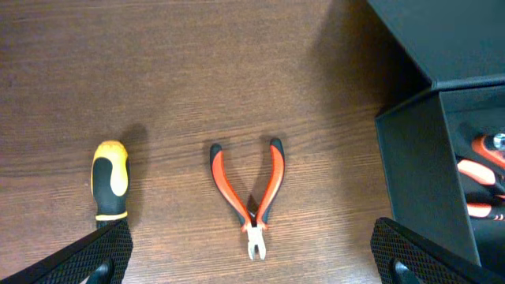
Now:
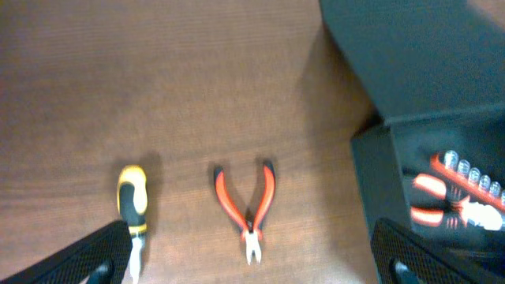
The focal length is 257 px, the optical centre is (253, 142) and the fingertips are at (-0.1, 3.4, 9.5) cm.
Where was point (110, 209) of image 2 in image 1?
[84, 192]
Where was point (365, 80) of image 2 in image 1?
[403, 36]
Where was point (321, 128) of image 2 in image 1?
[340, 101]
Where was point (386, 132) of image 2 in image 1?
[433, 98]
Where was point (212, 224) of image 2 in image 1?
[207, 213]
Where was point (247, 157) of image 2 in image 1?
[251, 133]
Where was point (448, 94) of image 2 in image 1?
out of view
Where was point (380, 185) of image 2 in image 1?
[416, 170]
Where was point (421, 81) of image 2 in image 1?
[476, 41]
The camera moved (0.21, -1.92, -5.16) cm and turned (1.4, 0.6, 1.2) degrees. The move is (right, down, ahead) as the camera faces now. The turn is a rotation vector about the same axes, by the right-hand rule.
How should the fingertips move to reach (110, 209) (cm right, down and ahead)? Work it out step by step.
Match in image 1: (84, 192)
Lens distortion: small
With the camera's turn undone = (84, 192) rotated by (-1.4, -0.6, -1.2) degrees = (80, 203)
Parallax in x = 80 - 110 = -30 px
Pixels from centre = 80 - 253 = -173 px
Depth = (focal length * move right - pixels from centre * move ahead) / parallax = (257 * 0.21 - (-173) * (-5.16)) / (-30) = (53.97 - 892.68) / (-30) = -838.71 / (-30) = 28.0 cm
Right of the camera: about -15.7 cm
Down from the camera: about 7.4 cm
Offset = (right, down, depth) - fingertips = (-15.7, 7.4, 28.0) - (-0.1, 3.4, 9.5) = (-15.6, 4.0, 18.5) cm
Between the fingers? no
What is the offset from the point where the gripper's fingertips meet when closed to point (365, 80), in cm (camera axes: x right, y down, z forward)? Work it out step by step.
Match in image 1: (403, 36)
Lens distortion: small
With the camera's turn undone = (403, 36) rotated by (-1.4, -0.6, -1.2) degrees = (396, 41)
Parallax in y = 41 - 80 = -39 px
Pixels from centre = 41 - 142 = -101 px
Depth = (focal length * move down - pixels from centre * move ahead) / parallax = (257 * (-1.92) - (-101) * (-5.16)) / (-39) = (-493.44 - 521.16) / (-39) = -1014.6 / (-39) = 26.0 cm
Right of the camera: about 11.4 cm
Down from the camera: about -6.4 cm
Offset = (right, down, depth) - fingertips = (11.4, -6.4, 26.0) - (-0.1, 3.4, 9.5) = (11.5, -9.8, 16.5) cm
Between the fingers? no
